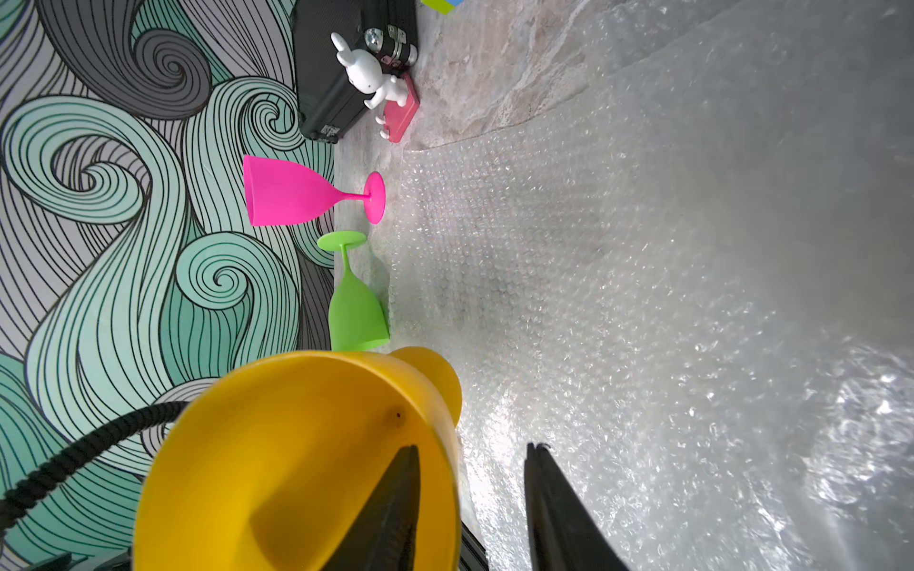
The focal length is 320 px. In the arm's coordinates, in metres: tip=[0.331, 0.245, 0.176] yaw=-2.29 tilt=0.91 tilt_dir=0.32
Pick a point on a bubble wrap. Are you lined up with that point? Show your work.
Bubble wrap: pixel (643, 296)
Going straight down, the gripper lands at: (659, 360)
Gap right in the image ≈ -0.010 m
Gap up in the image ≈ 0.038 m
Image right, in the arm's axes = (cos(yaw), sin(yaw)) = (cos(-2.29), sin(-2.29)) = (-0.659, -0.752)
Image up, in the arm's axes = (-sin(yaw), cos(yaw)) = (0.752, -0.659)
Move = gap right × image right + gap up × image up = -0.010 × (-0.659, -0.752) + 0.038 × (0.752, -0.659) = (0.035, -0.018) m
New position = tip + move = (0.331, 0.245) + (0.035, -0.018) = (0.366, 0.227) m
Distance to move = √(0.035² + (-0.018)²) = 0.039 m
Lined up (within 0.02 m)? 0.039 ≥ 0.02, so no
